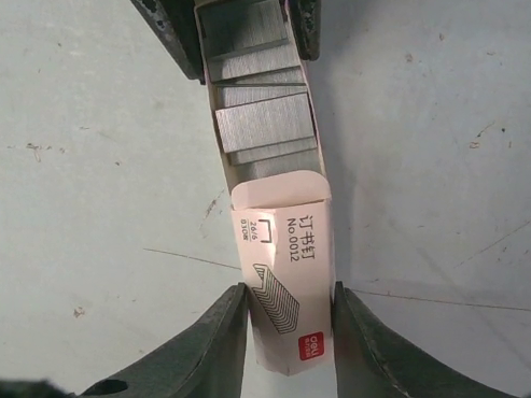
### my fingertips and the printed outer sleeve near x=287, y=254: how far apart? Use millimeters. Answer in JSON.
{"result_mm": 22}

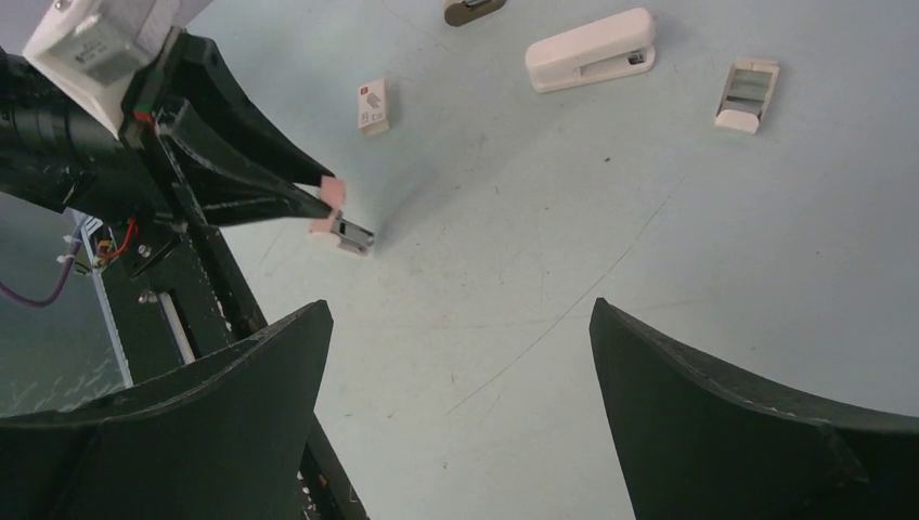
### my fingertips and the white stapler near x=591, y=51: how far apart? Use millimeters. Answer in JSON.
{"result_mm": 315}

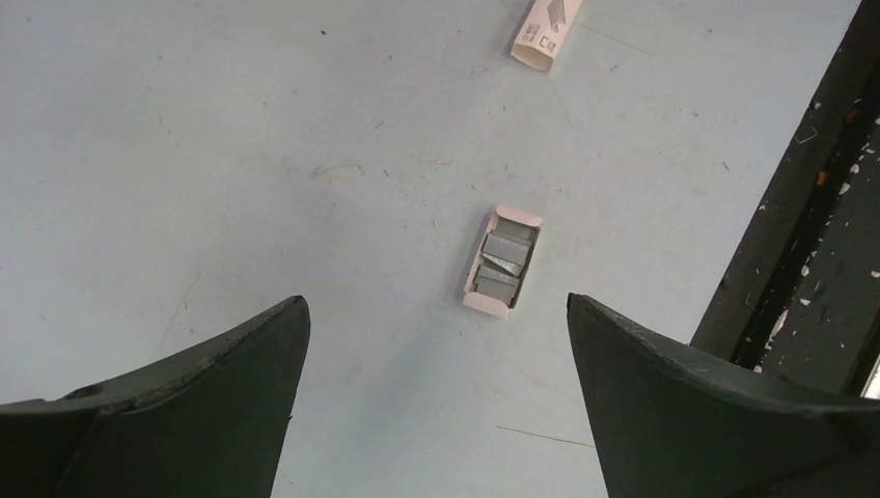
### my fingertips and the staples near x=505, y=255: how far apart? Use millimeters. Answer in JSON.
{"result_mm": 136}

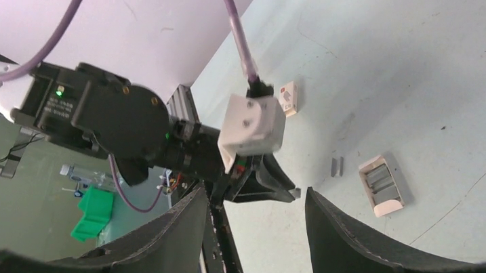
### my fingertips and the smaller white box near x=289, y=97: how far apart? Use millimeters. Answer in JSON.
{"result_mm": 348}

